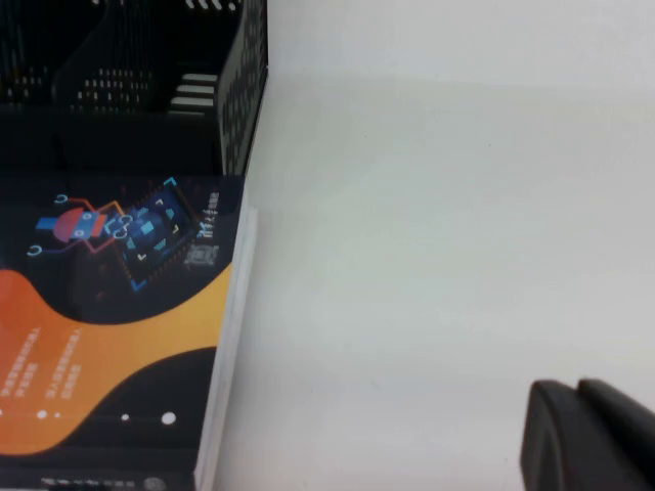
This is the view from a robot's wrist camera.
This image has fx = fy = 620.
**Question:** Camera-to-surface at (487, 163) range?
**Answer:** 0.479 m

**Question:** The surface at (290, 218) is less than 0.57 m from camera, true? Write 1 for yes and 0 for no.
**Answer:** 1

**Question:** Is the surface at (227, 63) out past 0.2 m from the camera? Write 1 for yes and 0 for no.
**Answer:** 1

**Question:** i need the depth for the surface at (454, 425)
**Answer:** 0.298 m

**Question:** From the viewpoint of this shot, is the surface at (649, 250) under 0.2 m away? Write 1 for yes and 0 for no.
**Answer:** 0

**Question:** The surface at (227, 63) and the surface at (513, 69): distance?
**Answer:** 0.332 m

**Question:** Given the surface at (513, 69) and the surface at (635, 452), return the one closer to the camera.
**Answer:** the surface at (635, 452)

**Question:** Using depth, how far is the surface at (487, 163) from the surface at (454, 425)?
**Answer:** 0.245 m

